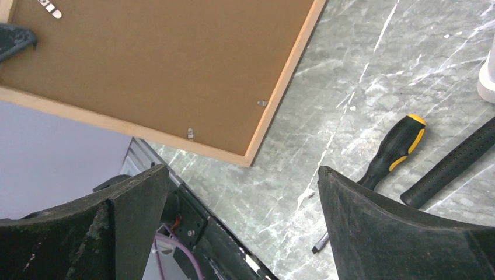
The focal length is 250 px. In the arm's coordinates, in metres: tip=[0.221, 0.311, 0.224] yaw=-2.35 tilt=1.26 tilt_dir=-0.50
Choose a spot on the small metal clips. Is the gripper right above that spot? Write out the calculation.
Small metal clips: at (190, 134)
Where the gripper would land: (365, 191)
Gap right in the picture ≈ -0.185 m
Gap up in the picture ≈ 0.081 m
Picture right, in the arm's axes = (cos(yaw), sin(yaw)) = (cos(-2.35), sin(-2.35)) = (-0.703, -0.711)
Picture up, in the arm's axes = (-sin(yaw), cos(yaw)) = (0.711, -0.703)
Move = gap right × picture right + gap up × picture up = -0.185 × (-0.703, -0.711) + 0.081 × (0.711, -0.703) = (0.188, 0.075) m
Target = tip + move = (0.221, 0.311) + (0.188, 0.075) = (0.409, 0.386) m
Length of the move = √(0.188² + 0.075²) = 0.202 m
Lined up (within 0.02 m)? 0.202 ≥ 0.02, so no
